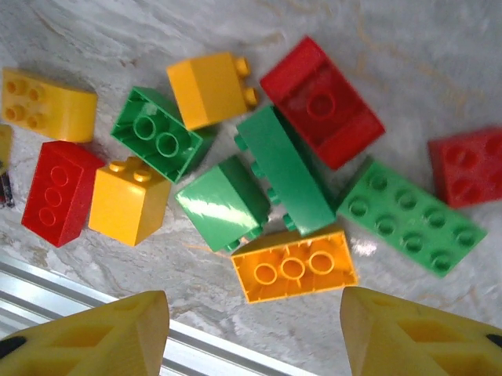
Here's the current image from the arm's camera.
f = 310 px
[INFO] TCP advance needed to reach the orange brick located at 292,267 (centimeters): 6.8
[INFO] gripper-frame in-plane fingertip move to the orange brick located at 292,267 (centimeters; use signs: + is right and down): [+2.2, +4.2]
